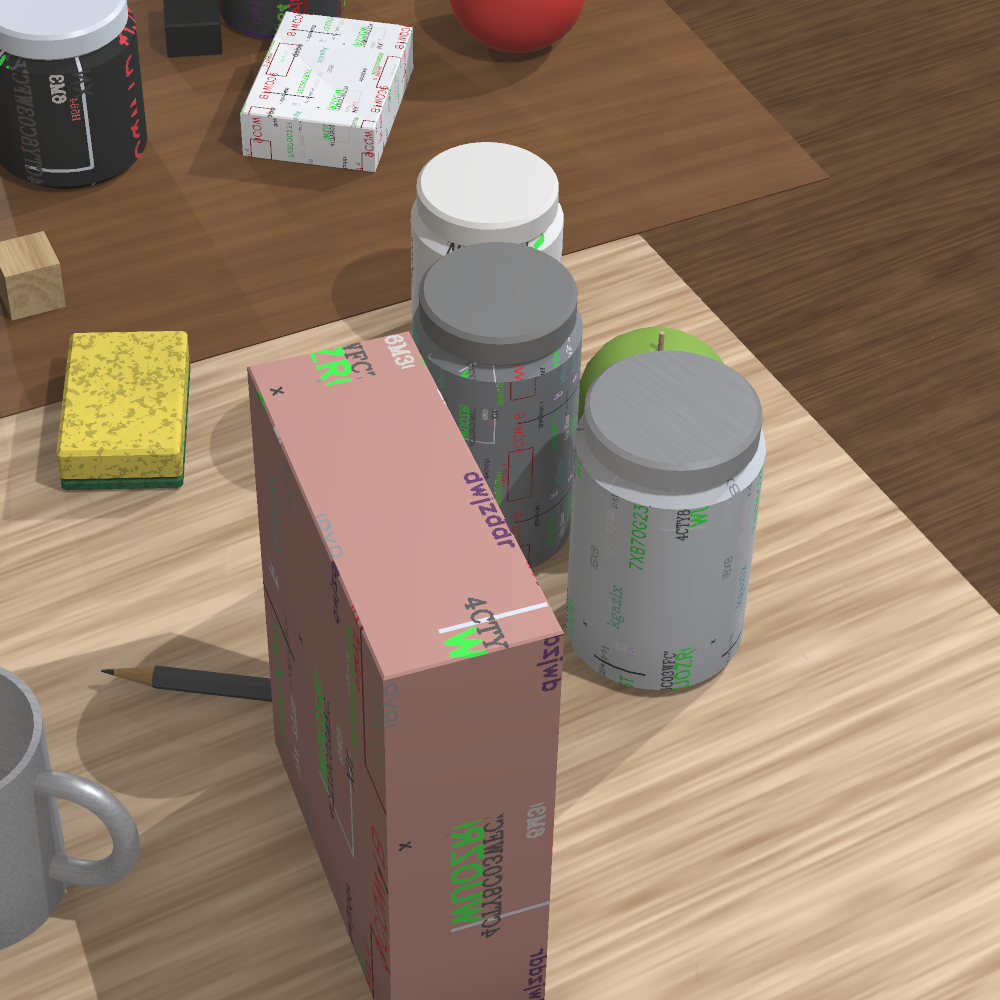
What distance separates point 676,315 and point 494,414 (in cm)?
23.1

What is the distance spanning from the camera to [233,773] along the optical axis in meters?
0.987

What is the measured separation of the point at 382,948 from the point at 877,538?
343 mm

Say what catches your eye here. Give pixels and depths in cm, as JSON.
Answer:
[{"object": "pencil", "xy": [198, 681], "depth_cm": 101.0}, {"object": "jar", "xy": [663, 519], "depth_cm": 94.4}]

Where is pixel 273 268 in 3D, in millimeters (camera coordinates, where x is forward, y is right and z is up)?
(1219, -115, 117)

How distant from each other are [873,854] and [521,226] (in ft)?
1.076

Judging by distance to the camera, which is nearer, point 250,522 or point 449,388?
point 449,388

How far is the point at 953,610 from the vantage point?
3.474 ft

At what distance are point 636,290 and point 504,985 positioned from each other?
43.5cm

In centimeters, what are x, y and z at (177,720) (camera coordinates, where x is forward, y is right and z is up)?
(100.6, -13.5, -9.2)

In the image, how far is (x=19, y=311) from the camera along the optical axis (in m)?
1.184

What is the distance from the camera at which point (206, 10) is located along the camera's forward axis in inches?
53.00

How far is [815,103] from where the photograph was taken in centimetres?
289.8

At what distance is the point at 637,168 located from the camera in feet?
4.213

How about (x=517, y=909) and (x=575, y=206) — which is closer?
(x=517, y=909)

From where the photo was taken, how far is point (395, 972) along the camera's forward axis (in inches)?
33.86

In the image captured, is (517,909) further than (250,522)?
No

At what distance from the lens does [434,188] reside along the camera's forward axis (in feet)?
3.633
